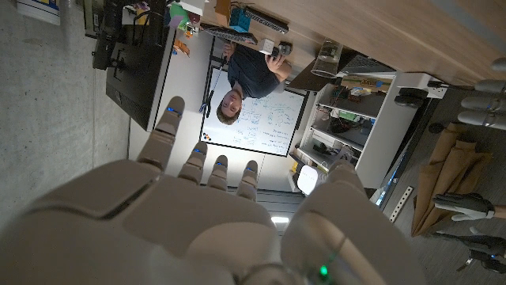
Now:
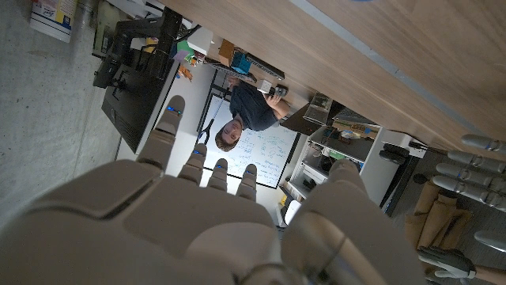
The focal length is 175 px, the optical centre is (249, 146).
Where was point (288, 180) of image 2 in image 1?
[297, 147]
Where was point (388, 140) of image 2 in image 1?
[404, 84]
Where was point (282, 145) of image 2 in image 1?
[289, 112]
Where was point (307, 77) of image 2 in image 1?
[314, 21]
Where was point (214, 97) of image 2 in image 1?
[213, 69]
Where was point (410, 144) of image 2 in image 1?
[430, 84]
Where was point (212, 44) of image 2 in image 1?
[207, 4]
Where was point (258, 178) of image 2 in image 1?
[268, 149]
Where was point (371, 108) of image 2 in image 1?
[386, 46]
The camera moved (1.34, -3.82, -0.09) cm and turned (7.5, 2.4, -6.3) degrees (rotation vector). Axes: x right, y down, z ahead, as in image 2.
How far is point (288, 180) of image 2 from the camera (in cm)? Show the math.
Match in image 1: (297, 147)
Lens distortion: small
With the camera's turn undone = (297, 147) rotated by (-7.5, -2.4, 6.3) degrees = (288, 175)
Disparity in y = 175 - 180 = -5 px, too small to triangulate
Depth ~ 255.1 cm
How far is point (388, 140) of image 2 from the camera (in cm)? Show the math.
Match in image 1: (404, 84)
Lens distortion: small, but non-square pixels can throw off triangulation
Depth ~ 64.7 cm
